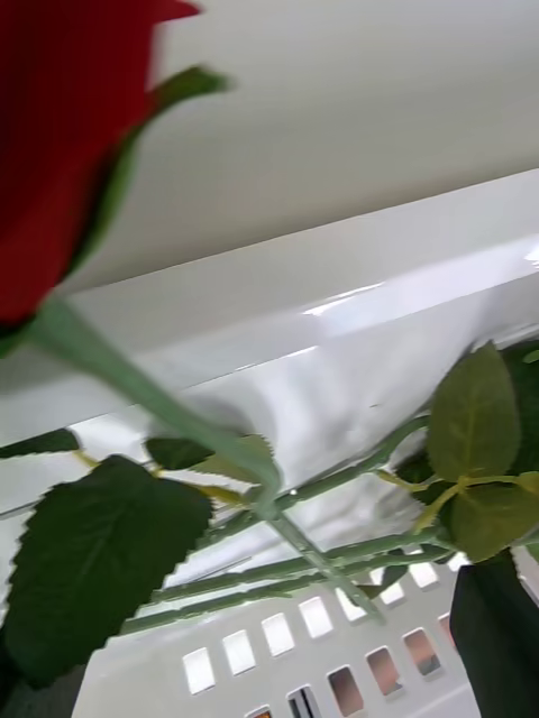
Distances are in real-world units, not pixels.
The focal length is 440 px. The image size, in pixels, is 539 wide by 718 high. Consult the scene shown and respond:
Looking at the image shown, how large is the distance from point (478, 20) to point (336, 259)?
0.065m

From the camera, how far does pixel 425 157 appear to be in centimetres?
11.5

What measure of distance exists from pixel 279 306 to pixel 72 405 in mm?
42

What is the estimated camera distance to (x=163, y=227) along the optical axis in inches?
4.01

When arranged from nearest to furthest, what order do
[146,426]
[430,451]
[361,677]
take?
[146,426] < [430,451] < [361,677]

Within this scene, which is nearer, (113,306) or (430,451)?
(113,306)

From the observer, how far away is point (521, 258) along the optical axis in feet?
0.319

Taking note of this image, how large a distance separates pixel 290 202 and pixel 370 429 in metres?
0.106

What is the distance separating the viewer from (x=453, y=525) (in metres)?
0.163

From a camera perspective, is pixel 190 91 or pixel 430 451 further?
pixel 430 451

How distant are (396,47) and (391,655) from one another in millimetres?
295

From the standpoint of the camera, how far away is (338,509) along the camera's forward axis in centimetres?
22.5

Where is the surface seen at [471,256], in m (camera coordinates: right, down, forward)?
(0.044, -0.022, 0.092)

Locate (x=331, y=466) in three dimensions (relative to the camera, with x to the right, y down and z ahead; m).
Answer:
(0.030, 0.046, 0.192)

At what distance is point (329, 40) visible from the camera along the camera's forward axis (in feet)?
0.291

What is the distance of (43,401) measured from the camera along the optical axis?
7.7 cm

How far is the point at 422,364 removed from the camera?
6.54 inches
